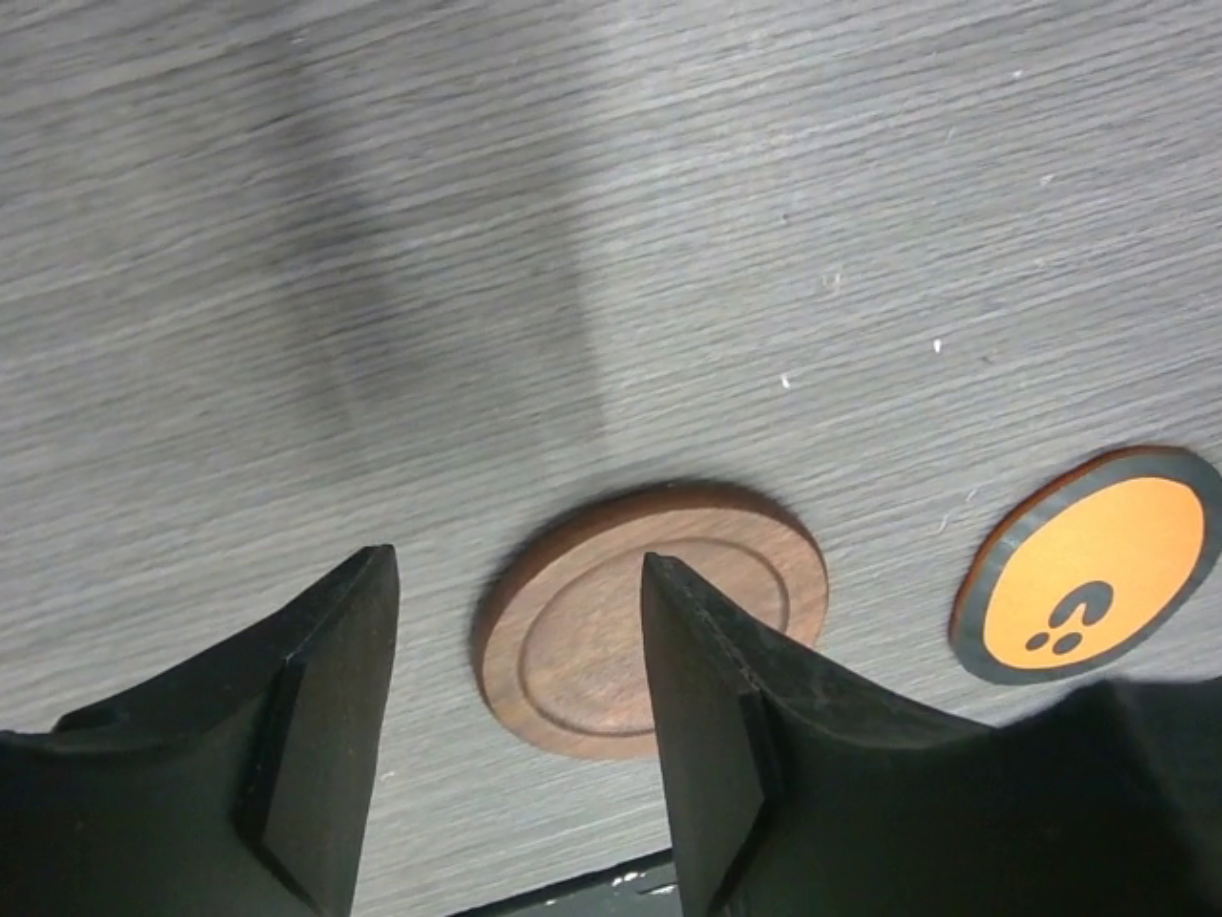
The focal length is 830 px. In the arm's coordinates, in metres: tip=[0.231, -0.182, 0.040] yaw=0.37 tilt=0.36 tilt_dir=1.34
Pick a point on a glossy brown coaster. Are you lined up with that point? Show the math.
Glossy brown coaster: at (562, 677)
Going straight down, the gripper lands at: (487, 478)
Error right in the image ~ 0.017 m
Error up in the image ~ -0.059 m
Image right, in the arm's axes = (cos(yaw), sin(yaw)) = (cos(0.37), sin(0.37)) = (0.932, 0.362)
Image up, in the arm's axes = (-sin(yaw), cos(yaw)) = (-0.362, 0.932)
Move = error right * image right + error up * image up = 0.017 * (0.932, 0.362) + (-0.059) * (-0.362, 0.932) = (0.037, -0.049) m
Target = tip + move = (0.231, -0.182) + (0.037, -0.049) = (0.268, -0.231) m
Length of the move = sqrt(0.037**2 + (-0.049)**2) = 0.061 m
Lined up (within 0.02 m)? 0.061 >= 0.02, so no
